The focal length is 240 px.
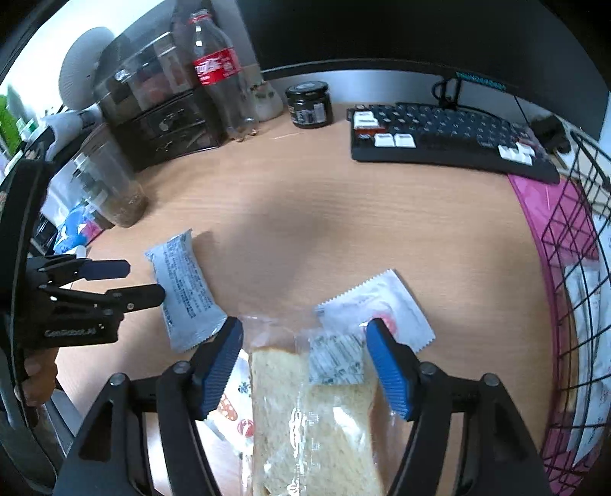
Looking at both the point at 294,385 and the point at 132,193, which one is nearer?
the point at 294,385

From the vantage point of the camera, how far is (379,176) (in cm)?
23.1

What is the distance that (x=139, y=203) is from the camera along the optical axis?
279 mm

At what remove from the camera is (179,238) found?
0.207 m

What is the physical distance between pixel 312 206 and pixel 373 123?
14.6cm

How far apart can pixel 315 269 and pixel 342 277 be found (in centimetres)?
2.2

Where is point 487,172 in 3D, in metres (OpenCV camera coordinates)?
(0.227, -0.104, 0.207)

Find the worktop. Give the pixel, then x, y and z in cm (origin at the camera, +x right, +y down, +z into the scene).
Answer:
[344,229], at (3.6, -2.4, 20.0)

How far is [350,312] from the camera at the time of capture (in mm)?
159

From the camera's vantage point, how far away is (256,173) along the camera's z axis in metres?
0.278

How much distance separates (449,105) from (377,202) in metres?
0.298

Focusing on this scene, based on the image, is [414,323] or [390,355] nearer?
[390,355]

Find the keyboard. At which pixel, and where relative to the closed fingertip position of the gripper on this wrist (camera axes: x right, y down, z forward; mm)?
(450, 140), offset (175, -174, 84)

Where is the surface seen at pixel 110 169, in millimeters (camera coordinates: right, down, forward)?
(-259, -118, 223)

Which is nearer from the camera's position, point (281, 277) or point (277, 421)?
point (277, 421)

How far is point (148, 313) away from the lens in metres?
0.194

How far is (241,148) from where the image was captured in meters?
0.328

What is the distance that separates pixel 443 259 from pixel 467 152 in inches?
6.00

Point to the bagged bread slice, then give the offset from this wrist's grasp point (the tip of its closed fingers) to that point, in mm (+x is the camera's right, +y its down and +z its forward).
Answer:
(313,416), offset (5, 51, -21)

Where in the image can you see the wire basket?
[572, 244]

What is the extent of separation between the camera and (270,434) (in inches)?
4.19
